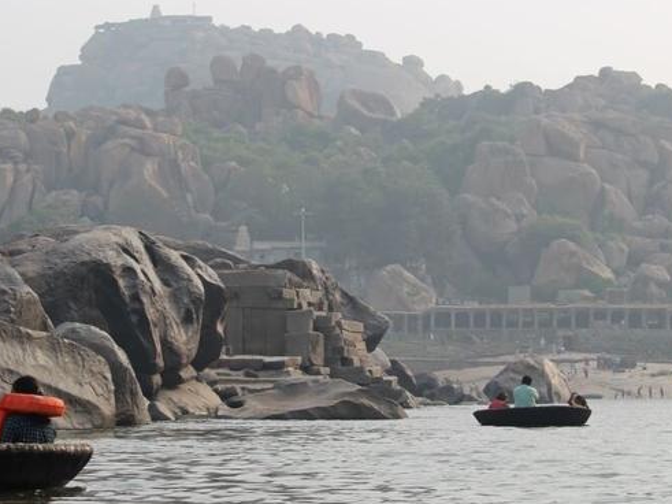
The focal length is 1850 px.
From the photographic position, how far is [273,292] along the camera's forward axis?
63143mm

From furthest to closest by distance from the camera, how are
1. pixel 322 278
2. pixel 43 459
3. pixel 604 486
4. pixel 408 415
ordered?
pixel 322 278 > pixel 408 415 > pixel 604 486 > pixel 43 459

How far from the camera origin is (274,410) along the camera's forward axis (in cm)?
4704

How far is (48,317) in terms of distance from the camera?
4079cm

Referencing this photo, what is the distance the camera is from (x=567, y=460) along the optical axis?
96.9 ft

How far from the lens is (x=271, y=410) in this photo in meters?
47.1

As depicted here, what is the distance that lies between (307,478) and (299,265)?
156 ft

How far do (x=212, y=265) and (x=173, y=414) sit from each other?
24591 millimetres

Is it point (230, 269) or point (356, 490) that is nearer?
point (356, 490)

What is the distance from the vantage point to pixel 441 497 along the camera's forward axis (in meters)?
20.7

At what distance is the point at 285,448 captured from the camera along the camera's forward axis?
32.0 m

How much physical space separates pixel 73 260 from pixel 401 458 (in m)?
14.8

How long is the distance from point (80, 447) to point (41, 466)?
60 centimetres

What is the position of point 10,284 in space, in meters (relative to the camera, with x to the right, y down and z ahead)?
(-6.58, 0.65, 37.25)

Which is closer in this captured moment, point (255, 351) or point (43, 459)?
point (43, 459)

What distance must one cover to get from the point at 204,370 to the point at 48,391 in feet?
70.6

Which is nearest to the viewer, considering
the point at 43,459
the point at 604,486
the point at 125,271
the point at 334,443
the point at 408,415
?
the point at 43,459

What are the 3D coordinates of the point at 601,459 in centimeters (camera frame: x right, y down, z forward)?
(436, 341, 3058)

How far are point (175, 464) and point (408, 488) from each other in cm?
482

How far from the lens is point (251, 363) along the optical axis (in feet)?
189

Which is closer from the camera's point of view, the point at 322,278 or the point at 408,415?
the point at 408,415

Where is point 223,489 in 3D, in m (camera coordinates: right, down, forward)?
(-1.30, 2.75, 21.40)

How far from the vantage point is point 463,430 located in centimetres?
4474
